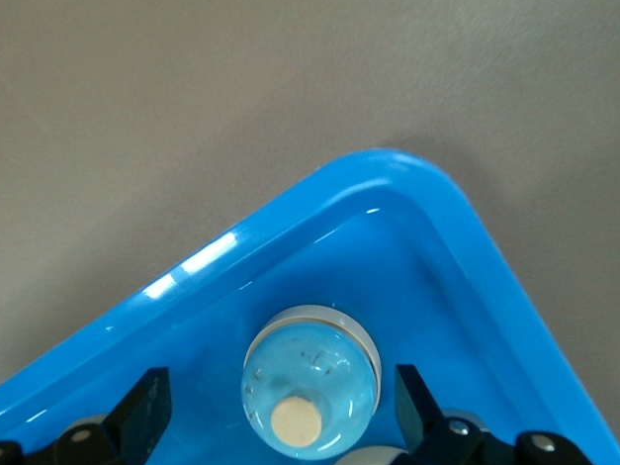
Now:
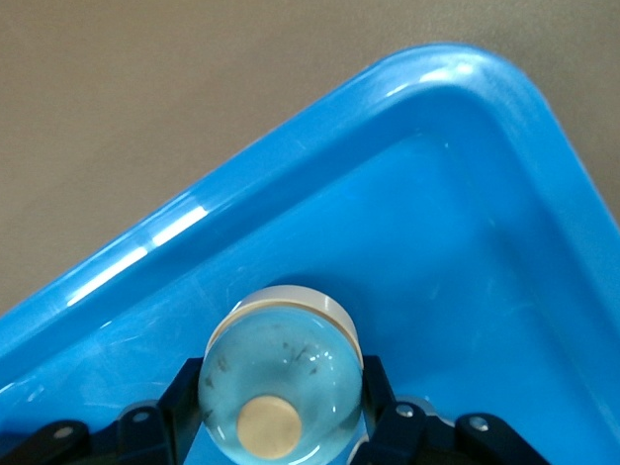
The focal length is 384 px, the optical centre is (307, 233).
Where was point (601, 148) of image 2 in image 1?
[529, 220]
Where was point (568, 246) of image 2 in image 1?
[488, 315]
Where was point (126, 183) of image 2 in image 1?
[127, 246]
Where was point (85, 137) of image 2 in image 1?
[92, 207]
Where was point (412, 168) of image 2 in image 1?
[367, 238]
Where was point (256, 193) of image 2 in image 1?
[231, 268]
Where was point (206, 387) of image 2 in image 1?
moved
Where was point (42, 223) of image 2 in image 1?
[59, 278]
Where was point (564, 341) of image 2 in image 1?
[501, 385]
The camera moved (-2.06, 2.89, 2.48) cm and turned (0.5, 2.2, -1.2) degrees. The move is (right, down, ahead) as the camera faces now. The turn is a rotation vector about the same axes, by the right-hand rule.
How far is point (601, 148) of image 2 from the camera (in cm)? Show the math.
Same point in image 1: (529, 220)
Lens distortion: small
Corrected for the turn = (529, 220) rotated by (-0.5, -2.2, 1.2) degrees = (510, 228)
Shift in x = 510 − 601 = -91 px
Pixels from centre = 510 − 307 = 203 px
Depth = (focal length × move right − pixels from centre × move ahead) / shift = (384 × (-2.06) − 203 × 2.48) / (-91) = (-791.04 − 503.44) / (-91) = -1294.48 / (-91) = 14.2 cm
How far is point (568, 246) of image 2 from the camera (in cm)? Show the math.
Same point in image 1: (488, 315)
Lens distortion: small
Corrected for the turn = (488, 315) rotated by (-0.5, -2.2, 1.2) degrees = (469, 321)
Shift in x = 469 − 568 = -99 px
Pixels from centre = 469 − 307 = 162 px
Depth = (focal length × move right − pixels from centre × move ahead) / shift = (384 × (-2.06) − 162 × 2.48) / (-99) = (-791.04 − 401.76) / (-99) = -1192.8 / (-99) = 12.0 cm
